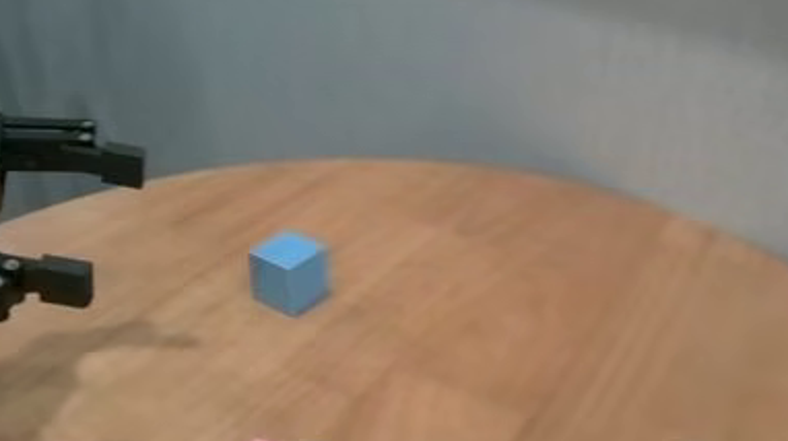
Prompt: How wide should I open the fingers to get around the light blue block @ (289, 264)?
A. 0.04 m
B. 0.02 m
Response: A.

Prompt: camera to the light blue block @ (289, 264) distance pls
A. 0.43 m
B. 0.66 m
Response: A.

